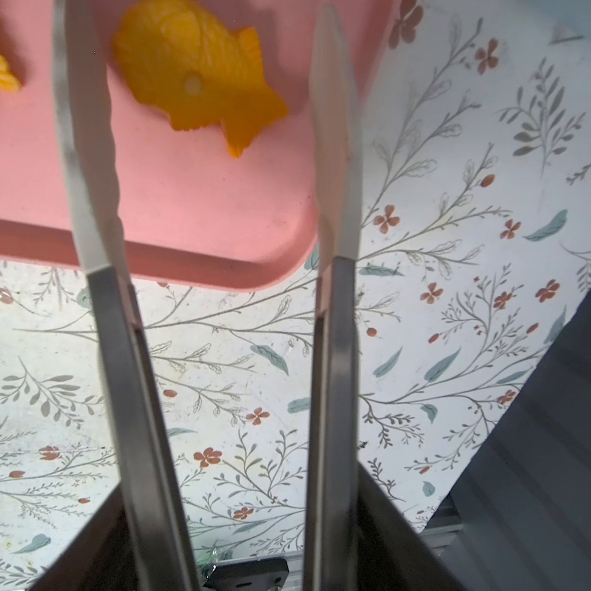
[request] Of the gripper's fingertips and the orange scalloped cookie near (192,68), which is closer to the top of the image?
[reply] the orange scalloped cookie near (192,68)
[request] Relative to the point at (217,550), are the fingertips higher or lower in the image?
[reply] higher
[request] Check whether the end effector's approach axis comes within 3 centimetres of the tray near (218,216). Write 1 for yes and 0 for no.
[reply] 0
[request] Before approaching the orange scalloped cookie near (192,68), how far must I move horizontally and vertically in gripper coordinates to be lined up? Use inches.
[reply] left 0.8 inches and up 4.0 inches
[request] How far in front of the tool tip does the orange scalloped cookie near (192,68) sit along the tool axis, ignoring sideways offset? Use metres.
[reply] 0.068 metres
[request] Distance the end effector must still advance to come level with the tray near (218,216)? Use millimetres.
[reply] 87 millimetres
